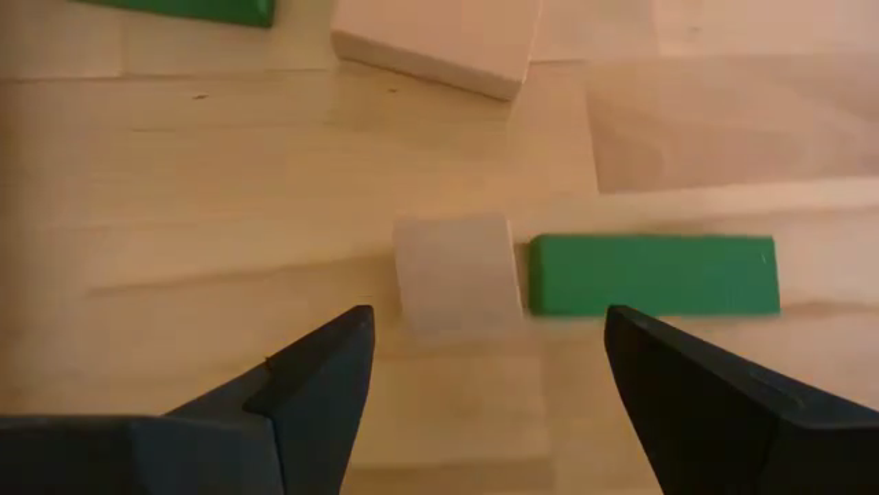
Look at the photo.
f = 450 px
Would sliding the flat green rectangular block at x=653, y=275 a little leftward in the image bring it nearer to the small plain tan wooden block at x=458, y=272?
Answer: Yes
Sweeping across the image from its left edge, which of the small plain tan wooden block at x=458, y=272 or the flat green rectangular block at x=653, y=275 would the gripper draw level with first?
Answer: The small plain tan wooden block
